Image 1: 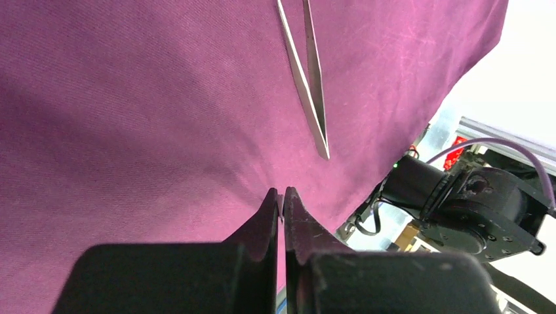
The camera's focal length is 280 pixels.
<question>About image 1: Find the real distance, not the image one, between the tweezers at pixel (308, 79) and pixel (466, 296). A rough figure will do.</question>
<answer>Just about 139 millimetres.</answer>
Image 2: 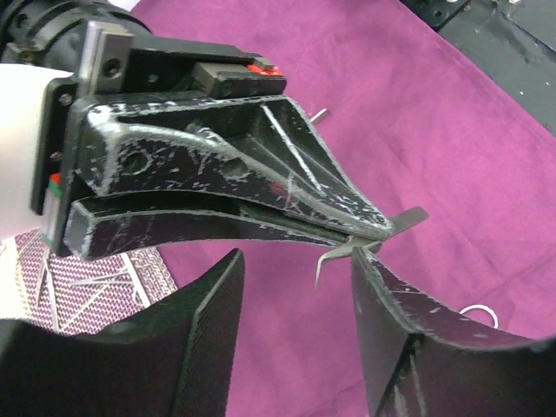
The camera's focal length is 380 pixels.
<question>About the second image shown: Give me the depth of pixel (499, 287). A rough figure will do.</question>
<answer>Around 285 millimetres.</answer>
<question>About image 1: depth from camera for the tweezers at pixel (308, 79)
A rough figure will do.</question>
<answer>Close to 156 millimetres.</answer>
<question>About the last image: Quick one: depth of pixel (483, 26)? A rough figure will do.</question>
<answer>Somewhere near 333 millimetres.</answer>
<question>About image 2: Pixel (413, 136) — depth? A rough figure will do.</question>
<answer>The depth is 343 millimetres.</answer>
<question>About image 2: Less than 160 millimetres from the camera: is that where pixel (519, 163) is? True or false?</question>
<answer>False</answer>
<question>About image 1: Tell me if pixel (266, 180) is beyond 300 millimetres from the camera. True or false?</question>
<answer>False</answer>
